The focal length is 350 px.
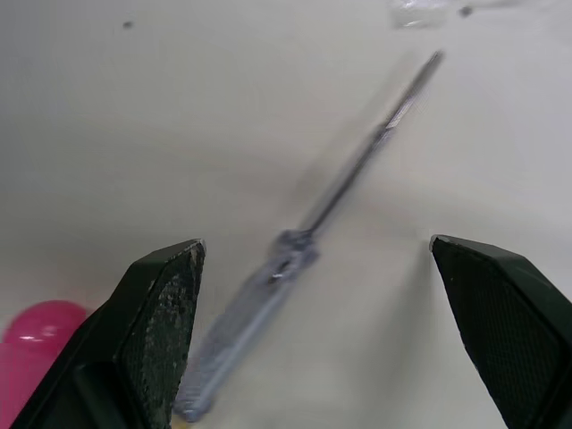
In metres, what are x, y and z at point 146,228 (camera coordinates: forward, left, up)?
(0.097, 0.039, -0.004)

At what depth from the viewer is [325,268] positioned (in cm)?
9.9

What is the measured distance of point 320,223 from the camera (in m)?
0.098

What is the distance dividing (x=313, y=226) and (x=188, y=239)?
35mm

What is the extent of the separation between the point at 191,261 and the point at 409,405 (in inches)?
2.97

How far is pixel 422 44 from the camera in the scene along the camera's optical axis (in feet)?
0.319

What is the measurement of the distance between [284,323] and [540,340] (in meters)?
0.060

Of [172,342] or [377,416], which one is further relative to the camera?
[377,416]

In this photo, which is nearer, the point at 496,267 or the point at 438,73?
the point at 496,267

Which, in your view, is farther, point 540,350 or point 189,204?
point 189,204

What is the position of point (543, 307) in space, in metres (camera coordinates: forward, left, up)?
(0.062, -0.045, -0.017)

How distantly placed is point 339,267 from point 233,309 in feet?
0.104

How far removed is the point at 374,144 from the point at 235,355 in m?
0.071

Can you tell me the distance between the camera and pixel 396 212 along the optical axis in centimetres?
9.9

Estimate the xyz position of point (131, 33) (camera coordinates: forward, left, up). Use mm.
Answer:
(95, 42, 49)

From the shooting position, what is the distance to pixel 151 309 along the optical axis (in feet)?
0.212

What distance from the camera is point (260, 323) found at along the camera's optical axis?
0.099 m

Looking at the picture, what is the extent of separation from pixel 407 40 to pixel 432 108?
0.020m

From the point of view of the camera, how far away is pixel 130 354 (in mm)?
57

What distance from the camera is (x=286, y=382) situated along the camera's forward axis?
0.100 meters

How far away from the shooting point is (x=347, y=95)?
98 mm
